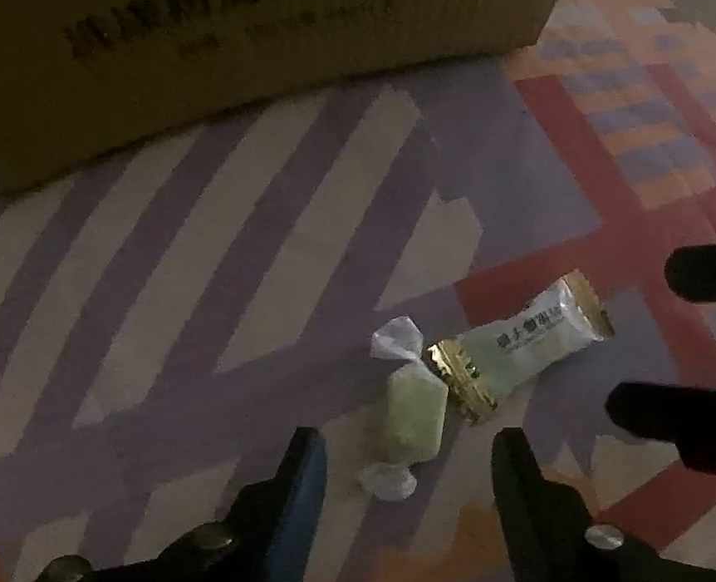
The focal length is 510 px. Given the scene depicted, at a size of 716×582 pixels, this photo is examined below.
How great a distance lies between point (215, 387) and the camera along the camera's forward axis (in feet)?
0.47

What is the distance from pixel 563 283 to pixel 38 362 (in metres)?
0.17

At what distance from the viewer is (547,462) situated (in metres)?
0.14

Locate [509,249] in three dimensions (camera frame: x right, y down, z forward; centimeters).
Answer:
(5.1, -1.4, 16.7)

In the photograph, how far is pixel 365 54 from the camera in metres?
0.17

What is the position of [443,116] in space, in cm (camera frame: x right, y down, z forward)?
(3.1, -6.7, 18.6)

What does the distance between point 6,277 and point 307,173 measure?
0.12 meters

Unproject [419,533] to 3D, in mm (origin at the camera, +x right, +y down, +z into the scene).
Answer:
(16, 68, 132)

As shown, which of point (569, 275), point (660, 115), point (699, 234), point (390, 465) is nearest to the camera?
point (390, 465)

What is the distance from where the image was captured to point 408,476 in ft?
0.44

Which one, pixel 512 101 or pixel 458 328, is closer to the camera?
pixel 458 328

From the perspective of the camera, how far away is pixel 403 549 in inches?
5.13

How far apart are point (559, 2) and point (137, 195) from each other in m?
0.23

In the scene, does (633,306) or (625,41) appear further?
(625,41)

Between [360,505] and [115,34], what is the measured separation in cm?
15.0

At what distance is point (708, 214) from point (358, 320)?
16.0cm

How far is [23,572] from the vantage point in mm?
116

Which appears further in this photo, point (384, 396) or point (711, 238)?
point (711, 238)

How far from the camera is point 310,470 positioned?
103mm

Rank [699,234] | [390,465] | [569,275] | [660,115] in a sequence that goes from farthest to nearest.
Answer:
[660,115] > [699,234] > [569,275] > [390,465]

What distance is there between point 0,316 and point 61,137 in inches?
2.49

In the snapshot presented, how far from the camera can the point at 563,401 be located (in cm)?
14.9

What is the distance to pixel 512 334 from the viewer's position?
14.6 centimetres
